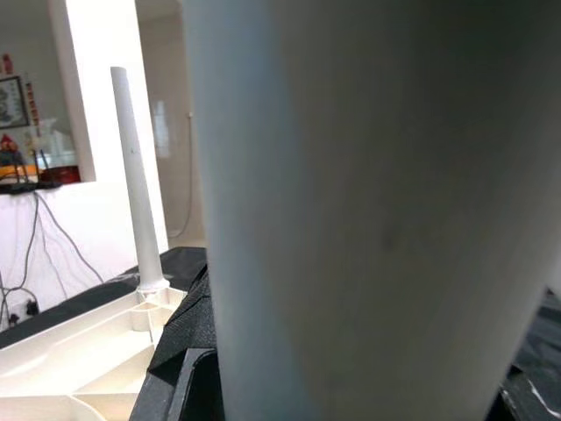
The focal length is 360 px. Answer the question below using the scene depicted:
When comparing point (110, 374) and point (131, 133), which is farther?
point (131, 133)

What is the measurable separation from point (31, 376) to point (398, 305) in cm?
50.5

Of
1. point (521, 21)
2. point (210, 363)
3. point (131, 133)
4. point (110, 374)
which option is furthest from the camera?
point (131, 133)

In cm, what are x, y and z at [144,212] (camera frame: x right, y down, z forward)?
(-23.1, 0.9, 59.0)

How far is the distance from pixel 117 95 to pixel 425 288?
22.80 inches

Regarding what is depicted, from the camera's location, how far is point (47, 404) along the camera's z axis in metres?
0.342

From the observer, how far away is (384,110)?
4.4cm

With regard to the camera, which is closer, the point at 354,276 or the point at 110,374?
the point at 354,276

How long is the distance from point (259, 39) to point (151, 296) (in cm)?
58.4

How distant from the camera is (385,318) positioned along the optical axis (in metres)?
0.053

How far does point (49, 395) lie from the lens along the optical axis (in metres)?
0.345

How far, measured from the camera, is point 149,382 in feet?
0.209

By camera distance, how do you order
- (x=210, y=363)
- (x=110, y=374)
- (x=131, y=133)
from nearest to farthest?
(x=210, y=363)
(x=110, y=374)
(x=131, y=133)

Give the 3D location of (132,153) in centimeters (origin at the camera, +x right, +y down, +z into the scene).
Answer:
(-24.0, -8.6, 56.7)

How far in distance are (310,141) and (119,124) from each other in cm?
56.7

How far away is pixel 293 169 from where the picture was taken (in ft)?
0.157

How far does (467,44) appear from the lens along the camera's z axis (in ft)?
0.135

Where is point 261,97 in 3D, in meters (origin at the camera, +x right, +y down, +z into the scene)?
(-0.003, -0.014, 0.046)

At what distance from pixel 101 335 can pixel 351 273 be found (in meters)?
0.540

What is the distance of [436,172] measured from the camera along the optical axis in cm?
4.6

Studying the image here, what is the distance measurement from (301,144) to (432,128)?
16 mm

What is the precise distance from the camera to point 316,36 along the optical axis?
0.043 m

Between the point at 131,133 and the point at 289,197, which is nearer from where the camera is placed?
the point at 289,197
